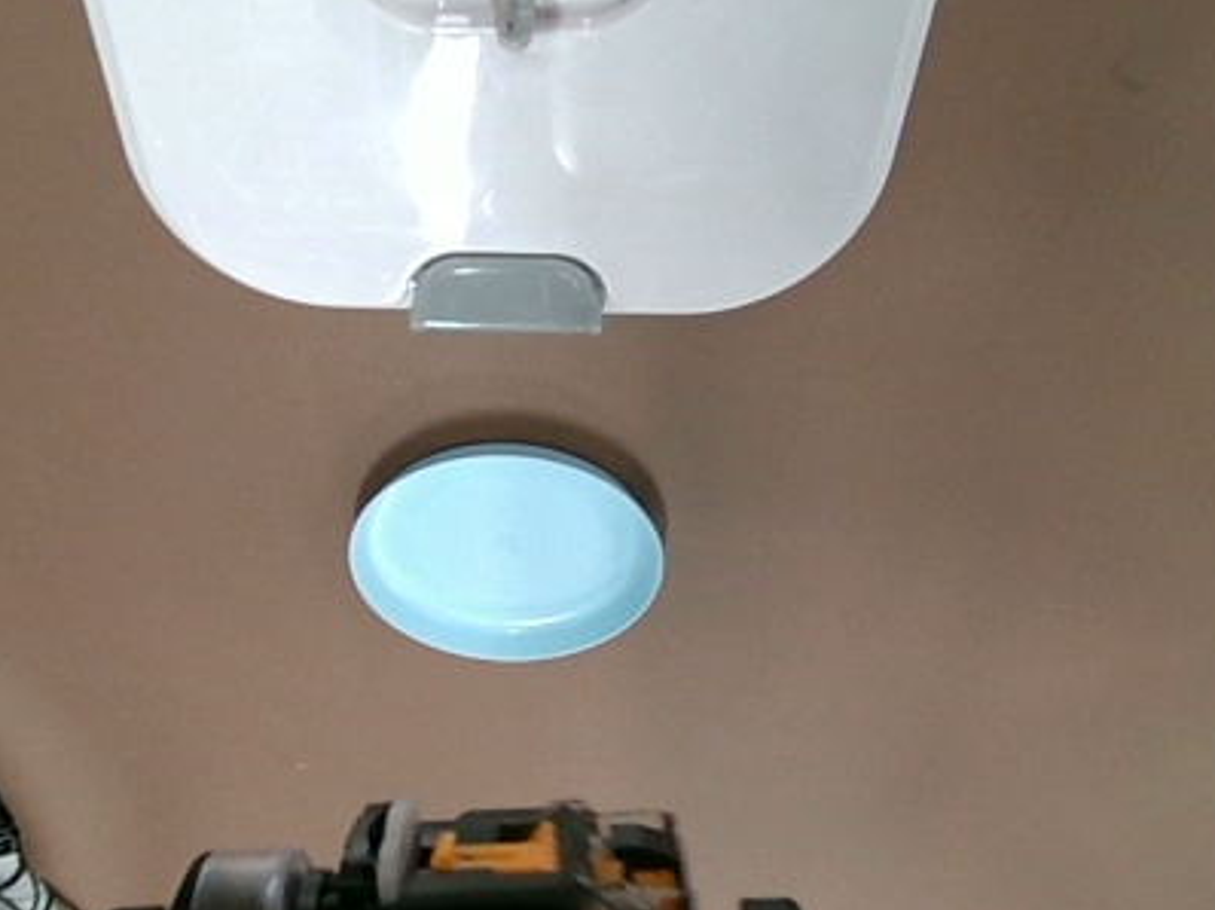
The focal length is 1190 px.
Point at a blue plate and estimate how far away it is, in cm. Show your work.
Location: (499, 551)
Edges: (352, 554), (663, 554)
Apparent size = 663 - 352 = 311 px
Actual size: about 18.3 cm
Depth = focal length * actual size / apparent size = 1190 * 18.3 / 311 = 70.0 cm
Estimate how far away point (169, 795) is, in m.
0.941
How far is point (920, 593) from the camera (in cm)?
73.3
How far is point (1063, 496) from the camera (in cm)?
66.8
